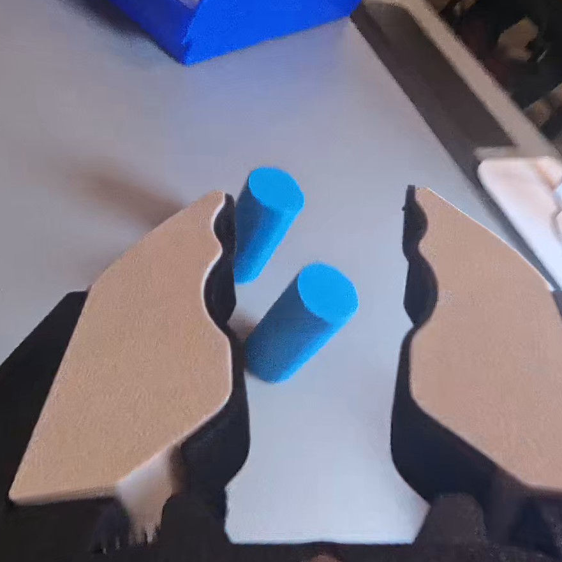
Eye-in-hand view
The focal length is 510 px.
nearer the camera, pixel (37, 187) or pixel (444, 527) ... pixel (444, 527)
nearer the camera, pixel (473, 252) or pixel (138, 80) ... pixel (473, 252)
nearer the camera, pixel (241, 140) or pixel (30, 142) ... pixel (30, 142)
pixel (398, 241) depth from viewpoint ... 0.356m
